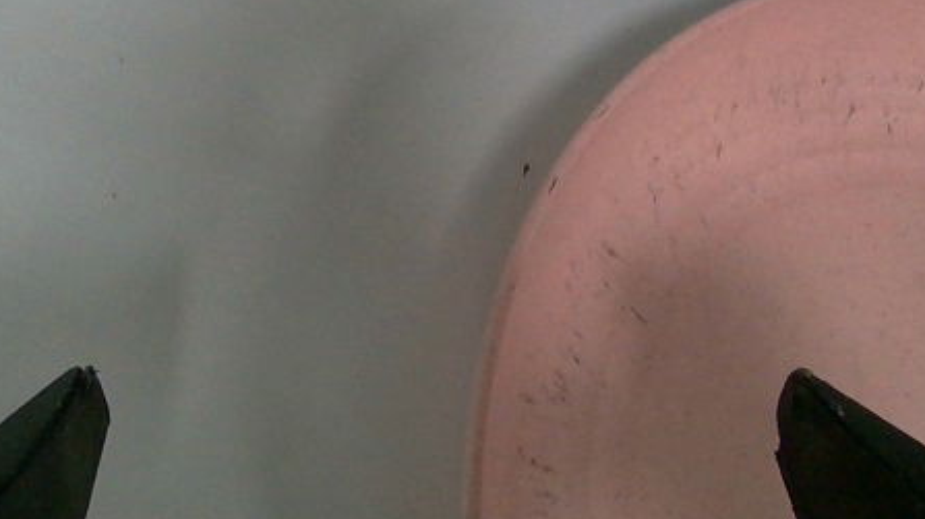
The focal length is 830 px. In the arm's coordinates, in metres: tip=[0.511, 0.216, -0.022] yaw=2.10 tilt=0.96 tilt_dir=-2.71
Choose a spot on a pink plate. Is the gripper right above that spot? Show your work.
Pink plate: at (785, 199)
Spot straight below the gripper: (345, 445)
Error right in the image ≈ 0.095 m
Error up in the image ≈ 0.053 m
Image right, in the arm's axes = (cos(yaw), sin(yaw)) = (cos(2.10), sin(2.10)) = (-0.505, 0.863)
Image up, in the arm's axes = (-sin(yaw), cos(yaw)) = (-0.863, -0.505)
Move = error right × image right + error up × image up = 0.095 × (-0.505, 0.863) + 0.053 × (-0.863, -0.505) = (-0.094, 0.055) m
New position = tip + move = (0.511, 0.216) + (-0.094, 0.055) = (0.417, 0.271) m
Length of the move = √((-0.094)² + 0.055²) = 0.109 m
Lined up (within 0.02 m)? 0.109 ≥ 0.02, so no
